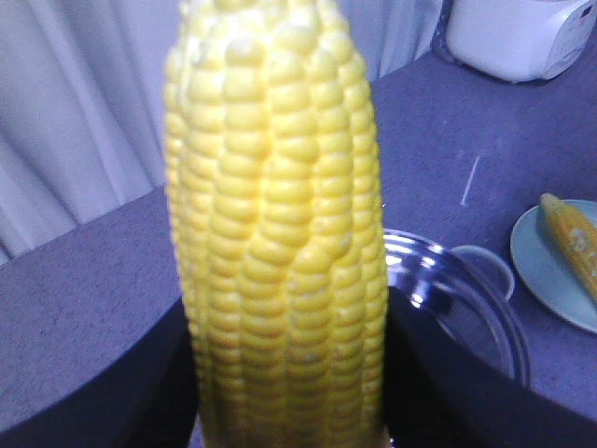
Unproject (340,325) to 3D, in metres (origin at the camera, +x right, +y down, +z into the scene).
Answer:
(0.010, 0.022, 0.087)

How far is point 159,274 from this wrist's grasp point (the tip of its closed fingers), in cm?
50.2

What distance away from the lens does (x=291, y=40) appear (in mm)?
73

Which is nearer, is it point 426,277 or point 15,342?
point 426,277

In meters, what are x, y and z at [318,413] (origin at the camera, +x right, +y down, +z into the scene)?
(0.005, 0.033, 0.074)

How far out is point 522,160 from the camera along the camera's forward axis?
697 millimetres

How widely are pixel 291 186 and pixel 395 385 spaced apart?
0.154ft

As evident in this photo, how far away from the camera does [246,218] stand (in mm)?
79

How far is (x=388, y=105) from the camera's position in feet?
2.61

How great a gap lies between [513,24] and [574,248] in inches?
15.24

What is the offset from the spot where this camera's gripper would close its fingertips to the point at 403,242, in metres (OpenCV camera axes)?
(0.113, 0.002, 0.335)

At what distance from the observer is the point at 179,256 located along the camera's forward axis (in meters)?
0.10

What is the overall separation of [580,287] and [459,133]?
0.30 meters

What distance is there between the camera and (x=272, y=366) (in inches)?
3.18

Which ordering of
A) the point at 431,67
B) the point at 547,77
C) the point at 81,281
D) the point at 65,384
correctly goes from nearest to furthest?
the point at 65,384 → the point at 81,281 → the point at 547,77 → the point at 431,67

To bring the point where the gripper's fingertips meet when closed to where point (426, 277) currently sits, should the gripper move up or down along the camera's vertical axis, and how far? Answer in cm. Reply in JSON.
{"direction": "down", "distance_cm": 3.7}

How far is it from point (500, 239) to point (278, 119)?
602 millimetres

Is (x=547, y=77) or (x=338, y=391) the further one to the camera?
(x=547, y=77)

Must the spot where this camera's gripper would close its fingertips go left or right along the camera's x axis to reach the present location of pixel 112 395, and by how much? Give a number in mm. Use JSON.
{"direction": "left", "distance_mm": 28}

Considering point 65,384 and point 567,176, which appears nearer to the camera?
point 65,384

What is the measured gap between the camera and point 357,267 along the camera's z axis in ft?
0.28

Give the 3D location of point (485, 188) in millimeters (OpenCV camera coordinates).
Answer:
(282, -31, 663)

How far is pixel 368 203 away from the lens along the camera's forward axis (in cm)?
8.7

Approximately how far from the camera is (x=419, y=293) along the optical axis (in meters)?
0.47

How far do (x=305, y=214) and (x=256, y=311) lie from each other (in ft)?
0.07

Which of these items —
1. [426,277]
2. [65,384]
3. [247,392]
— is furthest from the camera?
[65,384]

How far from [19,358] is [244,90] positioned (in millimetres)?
575
